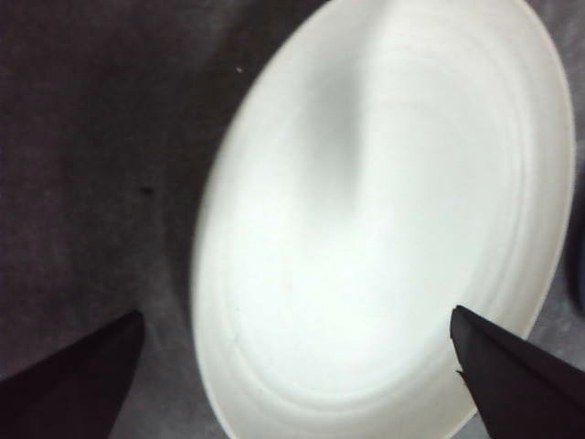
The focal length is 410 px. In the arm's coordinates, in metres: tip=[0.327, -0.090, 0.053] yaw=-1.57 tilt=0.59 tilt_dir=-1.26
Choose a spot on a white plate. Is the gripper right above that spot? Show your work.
White plate: at (390, 187)
Where the gripper would land: (255, 288)
Gap right in the picture ≈ 0.068 m
Gap up in the picture ≈ 0.032 m
Picture right, in the arm's axes = (cos(yaw), sin(yaw)) = (cos(-1.57), sin(-1.57)) = (0.001, -1.000)
Picture up, in the arm's axes = (-sin(yaw), cos(yaw)) = (1.000, 0.001)
Move = gap right × picture right + gap up × picture up = 0.068 × (0.001, -1.000) + 0.032 × (1.000, 0.001) = (0.032, -0.068) m
New position = tip + move = (0.327, -0.090) + (0.032, -0.068) = (0.359, -0.158) m
Length of the move = √(0.032² + (-0.068)²) = 0.075 m
Lined up (within 0.02 m)? 0.075 ≥ 0.02, so no
